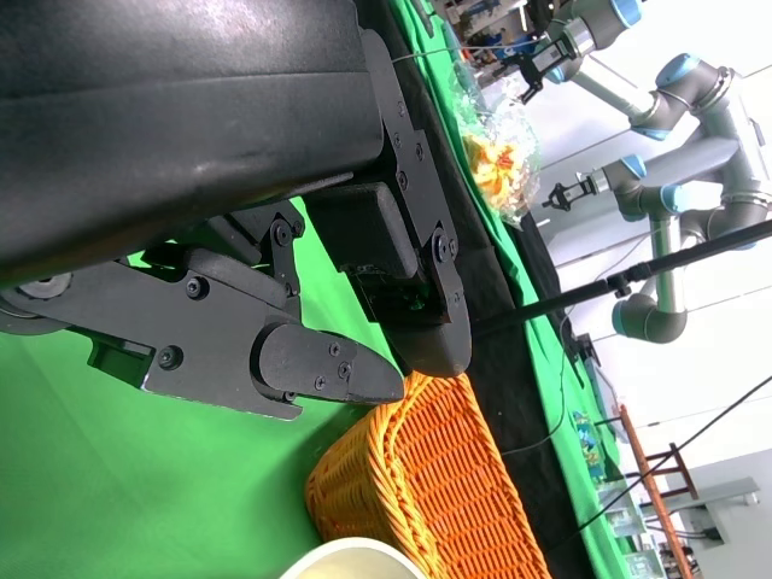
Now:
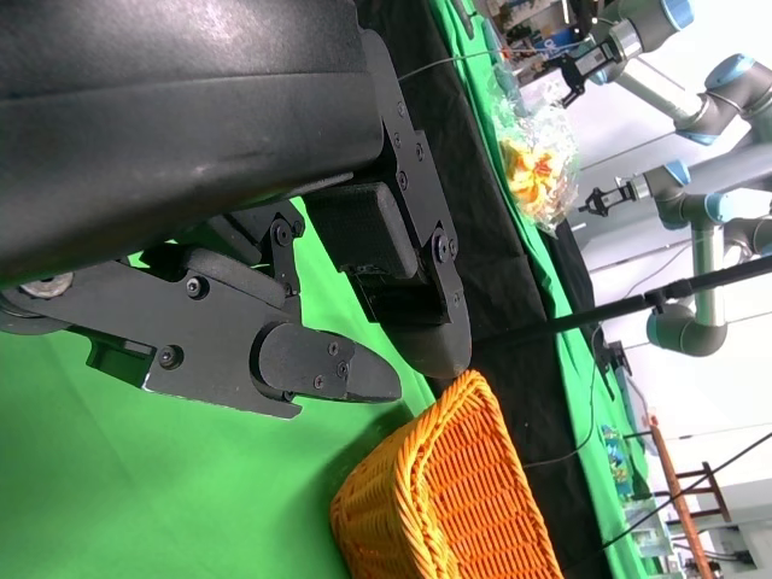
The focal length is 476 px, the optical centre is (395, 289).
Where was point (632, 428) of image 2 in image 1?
[602, 416]
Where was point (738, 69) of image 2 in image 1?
[685, 67]
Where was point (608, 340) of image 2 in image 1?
[576, 333]
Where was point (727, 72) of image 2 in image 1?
[676, 71]
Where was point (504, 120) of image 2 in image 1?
[466, 115]
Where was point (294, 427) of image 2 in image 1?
hidden
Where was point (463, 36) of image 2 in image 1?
[423, 34]
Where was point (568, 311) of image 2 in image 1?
[535, 299]
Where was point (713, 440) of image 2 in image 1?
[678, 424]
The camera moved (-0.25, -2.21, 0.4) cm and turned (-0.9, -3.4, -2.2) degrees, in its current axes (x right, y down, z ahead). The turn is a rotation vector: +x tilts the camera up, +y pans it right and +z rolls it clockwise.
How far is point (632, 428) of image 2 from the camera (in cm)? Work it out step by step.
Same point in image 1: (602, 416)
Lens distortion: small
With the camera's turn undone = (602, 416) rotated by (0.9, 3.4, 2.2) degrees = (630, 420)
Disparity in y = 420 - 428 = -8 px, too small to triangulate
Estimated depth: about 137.7 cm
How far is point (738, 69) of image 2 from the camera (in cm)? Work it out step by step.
Same point in image 1: (685, 67)
Lens distortion: small
With the camera's turn undone = (685, 67) rotated by (0.9, 3.4, 2.2) degrees = (737, 61)
Disparity in y = 61 - 69 = -8 px, too small to triangulate
Estimated depth: about 124.3 cm
